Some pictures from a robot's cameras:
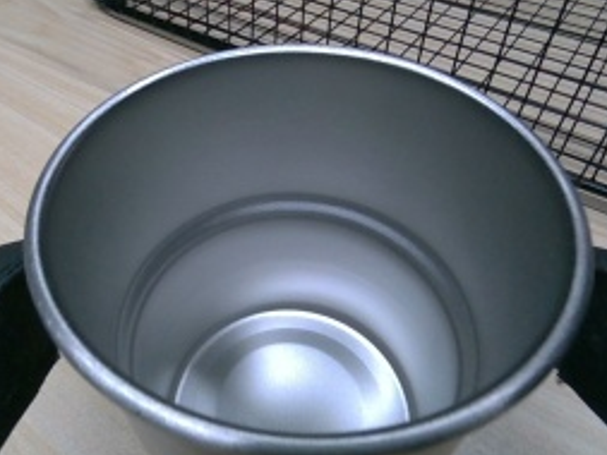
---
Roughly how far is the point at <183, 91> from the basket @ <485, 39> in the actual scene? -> Around 22 cm
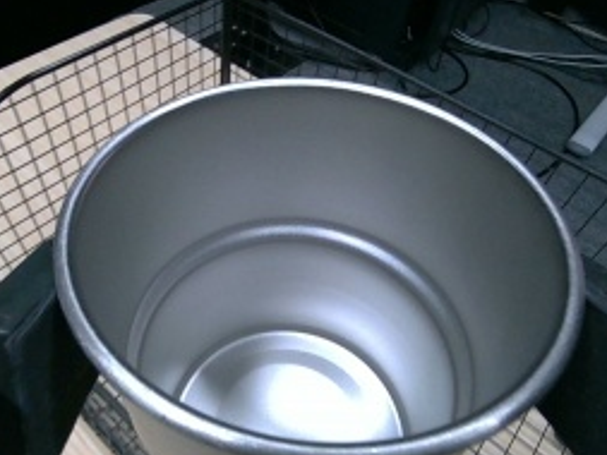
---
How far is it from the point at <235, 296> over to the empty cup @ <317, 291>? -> Around 2 cm
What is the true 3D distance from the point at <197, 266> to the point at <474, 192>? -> Around 6 cm
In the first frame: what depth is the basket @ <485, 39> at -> Around 27 cm
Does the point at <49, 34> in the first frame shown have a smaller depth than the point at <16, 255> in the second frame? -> Yes
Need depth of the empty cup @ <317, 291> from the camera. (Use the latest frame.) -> Around 13 cm
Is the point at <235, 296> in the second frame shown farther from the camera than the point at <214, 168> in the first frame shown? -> Yes
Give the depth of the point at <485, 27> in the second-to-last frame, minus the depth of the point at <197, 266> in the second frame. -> 16 cm
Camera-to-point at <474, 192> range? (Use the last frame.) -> Around 10 cm
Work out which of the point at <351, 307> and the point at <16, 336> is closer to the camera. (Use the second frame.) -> The point at <16, 336>
